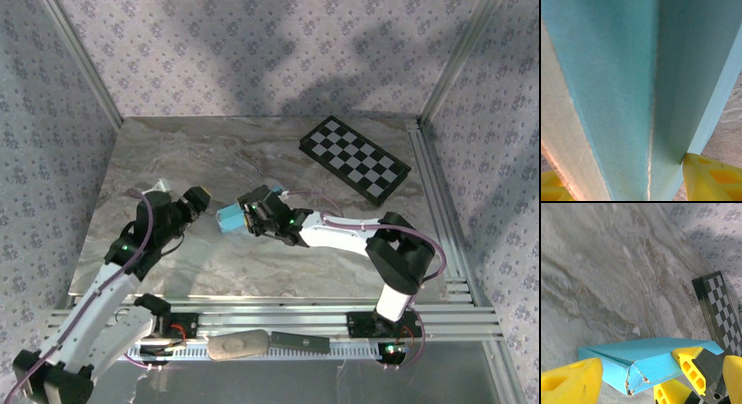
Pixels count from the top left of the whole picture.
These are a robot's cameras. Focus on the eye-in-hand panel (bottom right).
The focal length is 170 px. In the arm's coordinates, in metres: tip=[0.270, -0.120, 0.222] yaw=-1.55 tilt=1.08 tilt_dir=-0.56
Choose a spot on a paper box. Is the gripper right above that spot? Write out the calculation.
Paper box: pixel (645, 356)
Spot straight below the gripper: (555, 367)
Gap right in the picture ≈ 0.065 m
Gap up in the picture ≈ 0.014 m
Picture right, in the arm's axes = (cos(yaw), sin(yaw)) = (cos(-1.55), sin(-1.55)) = (0.021, -1.000)
Picture up, in the arm's axes = (-sin(yaw), cos(yaw)) = (1.000, 0.021)
Move = gap right * picture right + gap up * picture up = 0.065 * (0.021, -1.000) + 0.014 * (1.000, 0.021) = (0.015, -0.065) m
Target = tip + move = (0.270, -0.120) + (0.015, -0.065) = (0.285, -0.185) m
Length of the move = sqrt(0.015^2 + (-0.065)^2) = 0.067 m
Lined up (within 0.02 m)? 0.067 >= 0.02, so no
